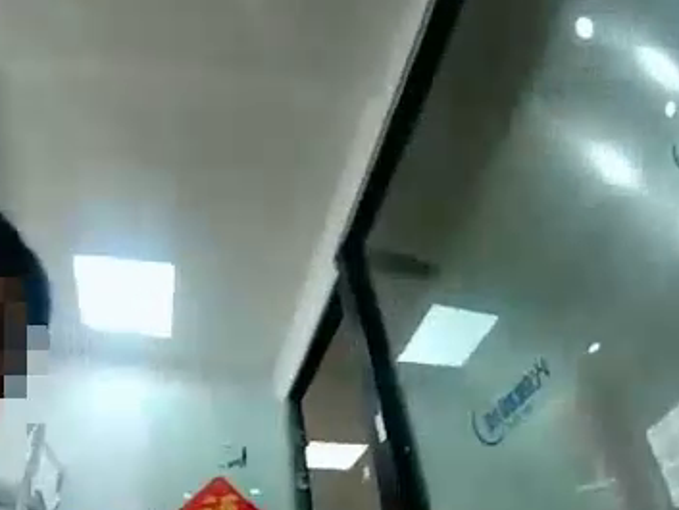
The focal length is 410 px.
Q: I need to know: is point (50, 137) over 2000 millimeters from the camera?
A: no
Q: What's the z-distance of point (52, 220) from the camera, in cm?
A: about 142.0 centimeters
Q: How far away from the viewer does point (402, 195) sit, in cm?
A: about 128.8 centimeters
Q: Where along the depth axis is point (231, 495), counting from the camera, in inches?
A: about 64.4 inches
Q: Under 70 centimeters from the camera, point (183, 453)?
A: no
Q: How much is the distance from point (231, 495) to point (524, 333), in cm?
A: about 159.7 centimeters
